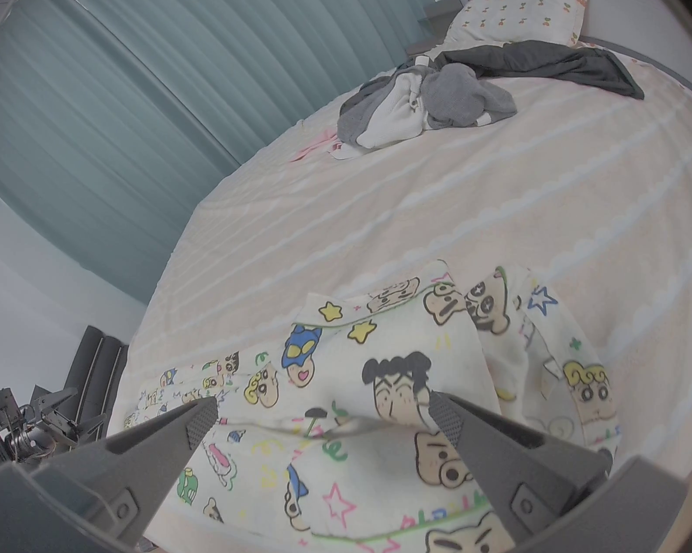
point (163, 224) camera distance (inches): 53.0
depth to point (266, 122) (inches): 45.4
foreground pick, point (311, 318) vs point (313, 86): point (311, 318)
